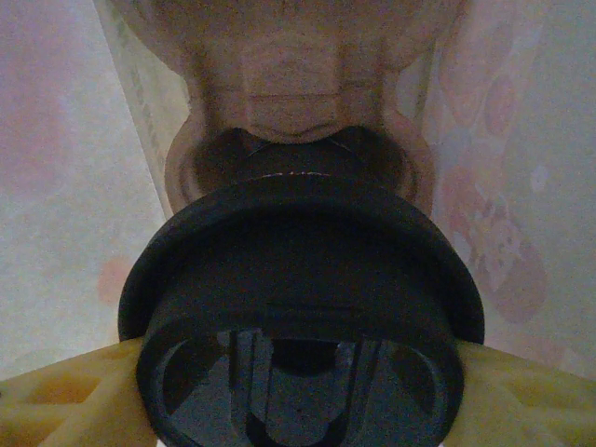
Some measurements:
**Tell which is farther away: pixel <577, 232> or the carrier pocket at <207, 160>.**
pixel <577, 232>

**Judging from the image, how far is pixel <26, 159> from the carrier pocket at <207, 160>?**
122 mm

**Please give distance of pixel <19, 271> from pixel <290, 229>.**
226 mm

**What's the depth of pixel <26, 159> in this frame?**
189 mm

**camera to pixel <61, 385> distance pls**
72 mm

